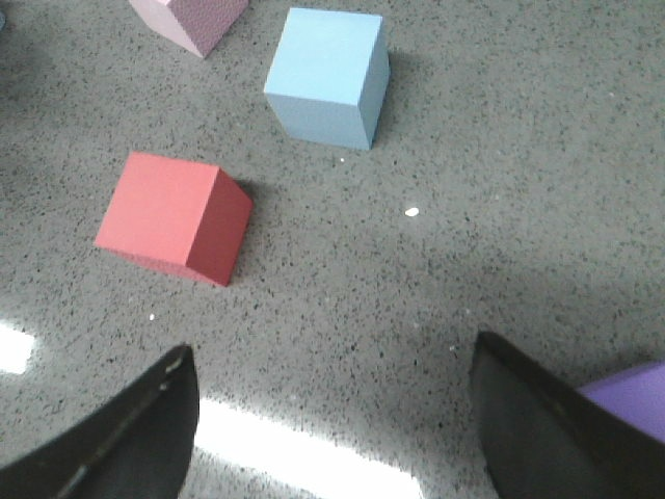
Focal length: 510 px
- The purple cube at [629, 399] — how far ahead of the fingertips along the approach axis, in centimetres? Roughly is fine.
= 9
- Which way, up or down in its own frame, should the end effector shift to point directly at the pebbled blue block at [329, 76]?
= up
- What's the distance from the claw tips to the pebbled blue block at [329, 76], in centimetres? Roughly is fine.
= 22
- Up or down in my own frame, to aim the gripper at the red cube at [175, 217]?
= down
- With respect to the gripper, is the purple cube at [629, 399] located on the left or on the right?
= right
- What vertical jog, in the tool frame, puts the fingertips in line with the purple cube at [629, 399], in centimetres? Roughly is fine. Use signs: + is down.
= 7
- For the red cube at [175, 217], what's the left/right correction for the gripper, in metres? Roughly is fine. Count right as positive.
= -0.09
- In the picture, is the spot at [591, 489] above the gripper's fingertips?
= no
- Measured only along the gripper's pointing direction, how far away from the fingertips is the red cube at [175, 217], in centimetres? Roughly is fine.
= 18
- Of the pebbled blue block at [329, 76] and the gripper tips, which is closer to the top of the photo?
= the pebbled blue block at [329, 76]
